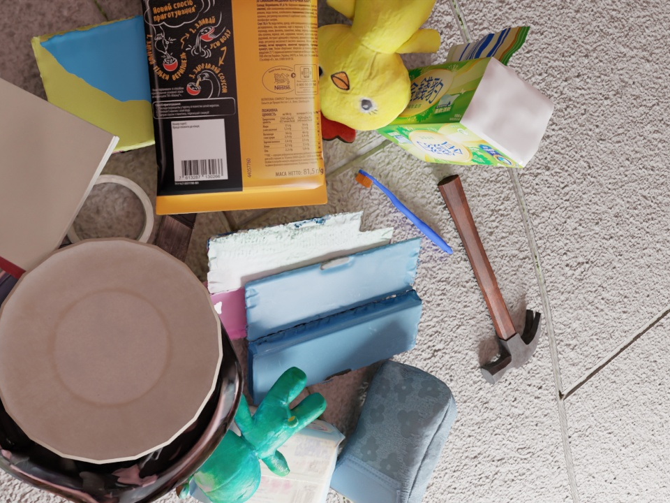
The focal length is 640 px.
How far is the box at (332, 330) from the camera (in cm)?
75.7
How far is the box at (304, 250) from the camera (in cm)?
72.4
